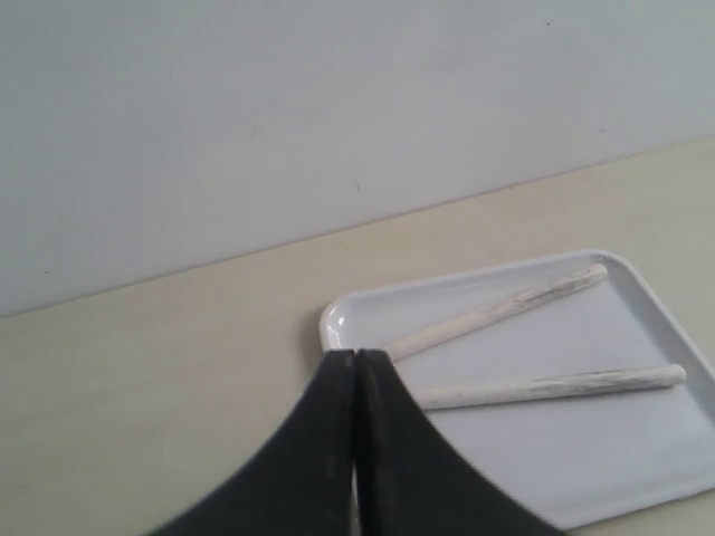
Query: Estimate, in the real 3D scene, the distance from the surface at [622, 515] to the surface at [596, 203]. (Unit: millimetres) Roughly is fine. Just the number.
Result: 290
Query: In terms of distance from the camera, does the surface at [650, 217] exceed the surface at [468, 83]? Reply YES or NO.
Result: YES
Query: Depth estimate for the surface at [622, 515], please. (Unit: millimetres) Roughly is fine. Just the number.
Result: 331
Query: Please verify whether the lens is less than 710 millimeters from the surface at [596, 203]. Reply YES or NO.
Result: YES
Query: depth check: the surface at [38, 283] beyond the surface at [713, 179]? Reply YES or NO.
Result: NO
